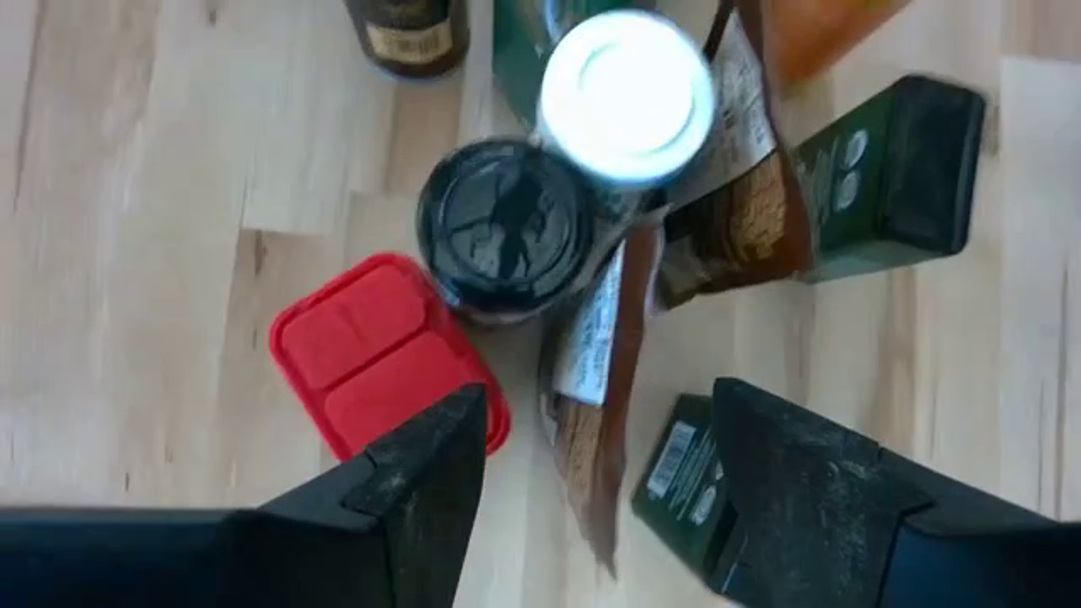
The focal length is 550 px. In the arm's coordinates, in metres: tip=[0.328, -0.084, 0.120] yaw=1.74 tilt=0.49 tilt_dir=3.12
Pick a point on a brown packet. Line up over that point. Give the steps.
Brown packet: at (603, 365)
Going straight down, the gripper lands at: (558, 397)
Error right in the picture ≈ 0.009 m
Error up in the picture ≈ 0.009 m
Picture right, in the arm's axes = (cos(yaw), sin(yaw)) = (cos(1.74), sin(1.74)) = (-0.168, 0.986)
Picture up, in the arm's axes = (-sin(yaw), cos(yaw)) = (-0.986, -0.168)
Move = error right · picture right + error up · picture up = 0.009 · (-0.168, 0.986) + 0.009 · (-0.986, -0.168) = (-0.010, 0.007) m
Goal = tip + move = (0.328, -0.084) + (-0.010, 0.007) = (0.318, -0.077) m
Length of the move = √((-0.010)² + 0.007²) = 0.012 m
Lined up to begin with (within 0.02 m)? 0.012 < 0.02, so yes
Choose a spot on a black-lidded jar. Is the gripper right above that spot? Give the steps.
Black-lidded jar: at (504, 228)
Going straight down, the gripper lands at: (558, 397)
Error right in the picture ≈ -0.017 m
Error up in the picture ≈ 0.042 m
Picture right, in the arm's axes = (cos(yaw), sin(yaw)) = (cos(1.74), sin(1.74)) = (-0.168, 0.986)
Picture up, in the arm's axes = (-sin(yaw), cos(yaw)) = (-0.986, -0.168)
Move = error right · picture right + error up · picture up = -0.017 · (-0.168, 0.986) + 0.042 · (-0.986, -0.168) = (-0.039, -0.024) m
Goal = tip + move = (0.328, -0.084) + (-0.039, -0.024) = (0.289, -0.108) m
Length of the move = √((-0.039)² + (-0.024)²) = 0.046 m
Lined up (within 0.02 m)? 0.046 ≥ 0.02, so no
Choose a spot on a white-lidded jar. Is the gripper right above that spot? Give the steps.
White-lidded jar: at (625, 93)
Going straight down, the gripper lands at: (558, 397)
Error right in the picture ≈ 0.013 m
Error up in the picture ≈ 0.077 m
Picture right, in the arm's axes = (cos(yaw), sin(yaw)) = (cos(1.74), sin(1.74)) = (-0.168, 0.986)
Picture up, in the arm's axes = (-sin(yaw), cos(yaw)) = (-0.986, -0.168)
Move = error right · picture right + error up · picture up = 0.013 · (-0.168, 0.986) + 0.077 · (-0.986, -0.168) = (-0.078, 0.000) m
Goal = tip + move = (0.328, -0.084) + (-0.078, 0.000) = (0.250, -0.084) m
Length of the move = √((-0.078)² + 0.000²) = 0.078 m
Lined up (within 0.02 m)? 0.078 ≥ 0.02, so no
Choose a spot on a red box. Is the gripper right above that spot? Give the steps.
Red box: at (375, 352)
Going straight down, the gripper lands at: (558, 397)
Error right in the picture ≈ -0.052 m
Error up in the picture ≈ 0.012 m
Picture right, in the arm's axes = (cos(yaw), sin(yaw)) = (cos(1.74), sin(1.74)) = (-0.168, 0.986)
Picture up, in the arm's axes = (-sin(yaw), cos(yaw)) = (-0.986, -0.168)
Move = error right · picture right + error up · picture up = -0.052 · (-0.168, 0.986) + 0.012 · (-0.986, -0.168) = (-0.003, -0.053) m
Goal = tip + move = (0.328, -0.084) + (-0.003, -0.053) = (0.325, -0.137) m
Length of the move = √((-0.003)² + (-0.053)²) = 0.053 m
Lined up (within 0.02 m)? 0.053 ≥ 0.02, so no
